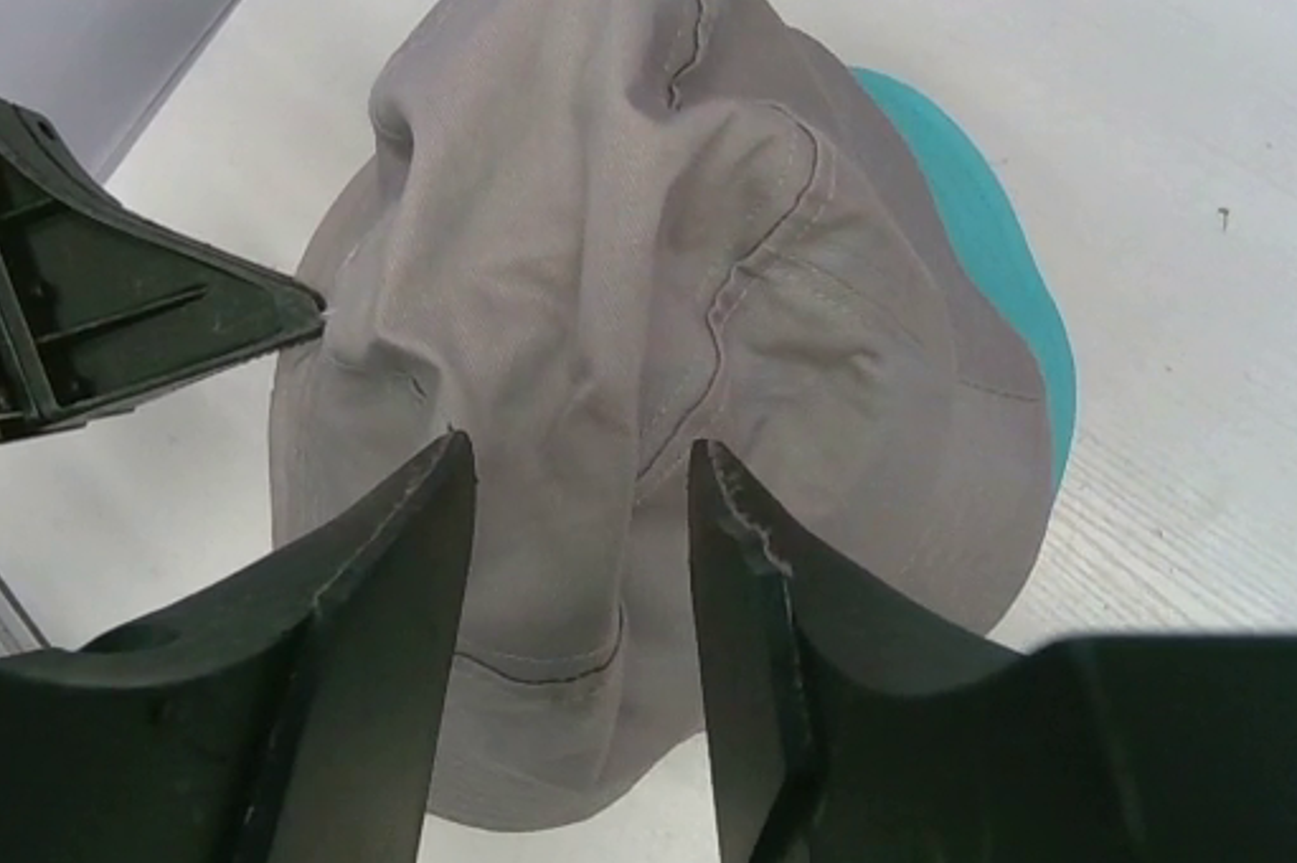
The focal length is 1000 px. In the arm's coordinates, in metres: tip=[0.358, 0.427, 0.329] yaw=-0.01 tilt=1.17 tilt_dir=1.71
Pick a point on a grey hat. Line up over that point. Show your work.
Grey hat: at (633, 234)
Spot straight below the gripper: (834, 562)
Gap right in the image ≈ 0.002 m
Gap up in the image ≈ 0.044 m
Image right, in the arm's axes = (cos(yaw), sin(yaw)) = (cos(-0.01), sin(-0.01)) = (1.000, -0.010)
Image up, in the arm's axes = (-sin(yaw), cos(yaw)) = (0.010, 1.000)
Move = gap right × image right + gap up × image up = 0.002 × (1.000, -0.010) + 0.044 × (0.010, 1.000) = (0.002, 0.044) m
New position = tip + move = (0.358, 0.427) + (0.002, 0.044) = (0.360, 0.471) m
Distance to move = √(0.002² + 0.044²) = 0.044 m
Lined up before moving (within 0.02 m)? 0.044 ≥ 0.02, so no
